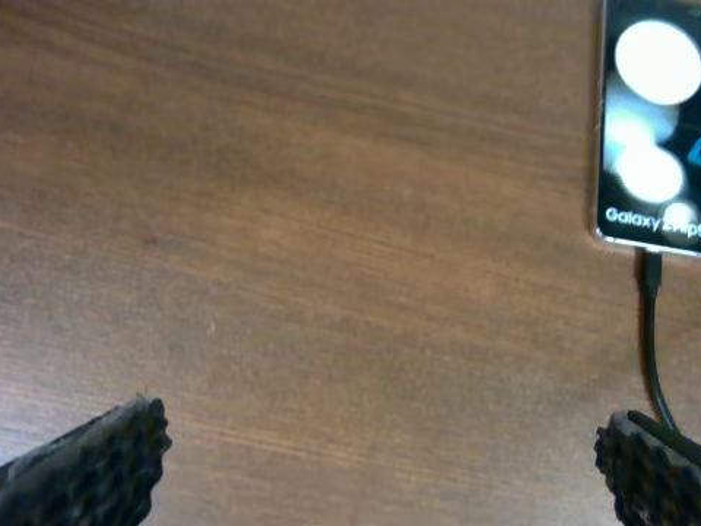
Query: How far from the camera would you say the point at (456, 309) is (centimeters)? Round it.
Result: approx. 24 cm
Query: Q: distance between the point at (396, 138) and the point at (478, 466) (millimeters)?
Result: approx. 176 mm
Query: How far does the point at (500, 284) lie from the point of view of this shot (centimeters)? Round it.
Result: approx. 25 cm
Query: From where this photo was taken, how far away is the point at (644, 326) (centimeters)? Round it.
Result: approx. 24 cm
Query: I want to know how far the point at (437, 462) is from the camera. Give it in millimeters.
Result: approx. 227 mm
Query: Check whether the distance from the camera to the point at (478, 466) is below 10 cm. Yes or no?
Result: no
